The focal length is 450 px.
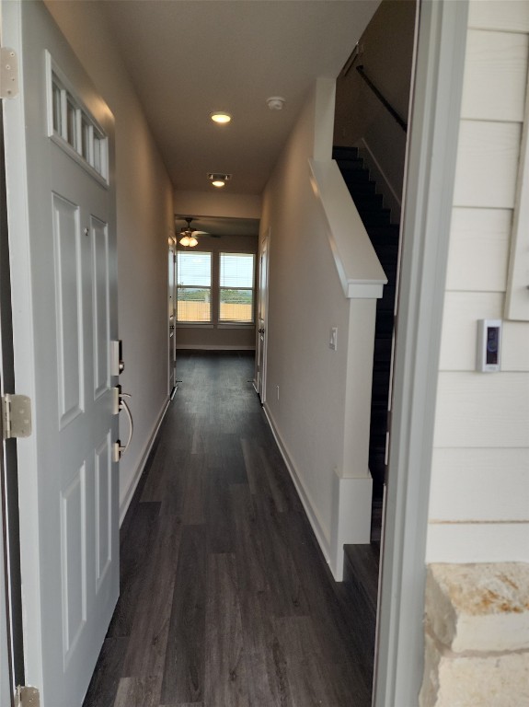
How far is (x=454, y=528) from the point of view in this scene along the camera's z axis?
3.57 feet

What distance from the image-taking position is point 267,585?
215 cm

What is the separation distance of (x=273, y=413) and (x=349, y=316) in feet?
8.83

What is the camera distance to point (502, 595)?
993mm

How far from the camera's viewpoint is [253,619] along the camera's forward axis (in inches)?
76.0

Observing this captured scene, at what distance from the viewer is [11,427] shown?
1.06 meters

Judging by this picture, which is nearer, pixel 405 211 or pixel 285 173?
pixel 405 211

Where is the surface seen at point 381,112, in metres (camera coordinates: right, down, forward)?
(1.18, -2.44, 4.59)

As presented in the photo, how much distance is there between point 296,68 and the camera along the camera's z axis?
269 cm

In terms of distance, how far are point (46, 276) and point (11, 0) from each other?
1.89 ft

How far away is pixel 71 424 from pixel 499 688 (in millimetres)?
1251

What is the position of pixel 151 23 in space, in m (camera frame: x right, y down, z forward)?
(-0.57, -1.65, 2.27)

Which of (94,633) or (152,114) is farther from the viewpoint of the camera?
(152,114)

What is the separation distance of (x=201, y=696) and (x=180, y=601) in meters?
0.50

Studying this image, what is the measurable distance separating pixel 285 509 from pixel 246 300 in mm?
8363

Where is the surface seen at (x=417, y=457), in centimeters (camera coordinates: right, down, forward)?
(35, 24, 105)

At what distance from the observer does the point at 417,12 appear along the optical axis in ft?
3.40

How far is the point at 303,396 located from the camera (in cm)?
314

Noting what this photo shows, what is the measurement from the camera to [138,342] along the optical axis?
129 inches

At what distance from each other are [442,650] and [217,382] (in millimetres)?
6234

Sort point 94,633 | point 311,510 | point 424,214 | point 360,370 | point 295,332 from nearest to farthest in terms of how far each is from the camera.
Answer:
1. point 424,214
2. point 94,633
3. point 360,370
4. point 311,510
5. point 295,332

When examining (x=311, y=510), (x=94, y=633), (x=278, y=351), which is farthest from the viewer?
(x=278, y=351)

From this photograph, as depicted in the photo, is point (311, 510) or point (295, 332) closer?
point (311, 510)
